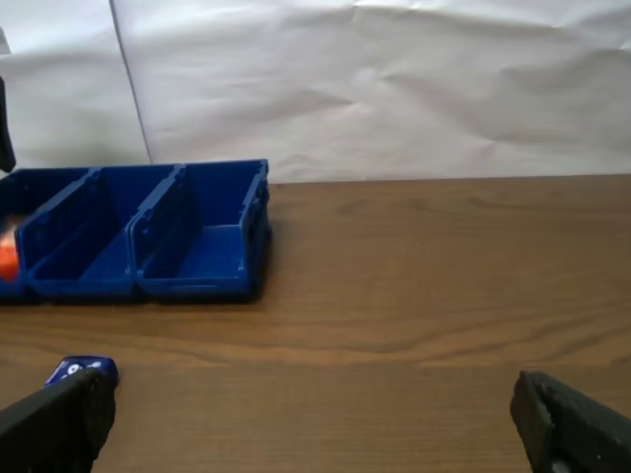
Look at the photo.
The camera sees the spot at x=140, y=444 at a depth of 27 cm.
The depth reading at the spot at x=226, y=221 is 48 cm.
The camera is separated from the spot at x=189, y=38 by 50 cm.
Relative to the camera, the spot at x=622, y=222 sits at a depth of 47 cm.
